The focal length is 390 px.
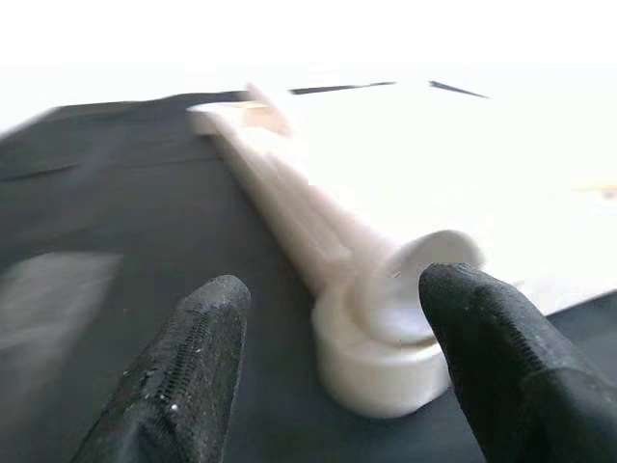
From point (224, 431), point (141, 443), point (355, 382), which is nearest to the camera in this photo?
point (141, 443)

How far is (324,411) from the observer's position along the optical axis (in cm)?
17.9

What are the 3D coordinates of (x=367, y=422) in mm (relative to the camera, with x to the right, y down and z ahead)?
(25, 85, 173)

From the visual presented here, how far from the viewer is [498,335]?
0.221ft

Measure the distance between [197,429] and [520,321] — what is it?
5.6 centimetres

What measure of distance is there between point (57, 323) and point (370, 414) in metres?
0.196

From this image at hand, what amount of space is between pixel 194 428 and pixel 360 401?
0.411ft

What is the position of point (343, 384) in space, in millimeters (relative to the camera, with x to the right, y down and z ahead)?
(14, 68, 173)

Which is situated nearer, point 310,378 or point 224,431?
point 224,431

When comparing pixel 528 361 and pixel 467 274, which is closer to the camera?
pixel 528 361

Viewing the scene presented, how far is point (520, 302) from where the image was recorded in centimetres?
7.2

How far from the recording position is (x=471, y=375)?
74mm

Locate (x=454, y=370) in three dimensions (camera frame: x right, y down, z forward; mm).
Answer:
(29, 29, 81)

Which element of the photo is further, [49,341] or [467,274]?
[49,341]

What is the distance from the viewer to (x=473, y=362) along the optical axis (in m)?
0.073

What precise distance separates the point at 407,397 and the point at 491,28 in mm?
911

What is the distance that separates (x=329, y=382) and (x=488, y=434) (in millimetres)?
121

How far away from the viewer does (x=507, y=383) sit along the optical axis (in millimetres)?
64

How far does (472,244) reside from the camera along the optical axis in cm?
14.9

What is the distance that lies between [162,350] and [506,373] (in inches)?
2.27

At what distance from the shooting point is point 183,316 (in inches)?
2.93

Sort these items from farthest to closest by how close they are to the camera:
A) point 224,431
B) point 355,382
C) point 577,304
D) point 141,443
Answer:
1. point 577,304
2. point 355,382
3. point 224,431
4. point 141,443

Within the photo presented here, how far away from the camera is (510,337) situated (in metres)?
0.066
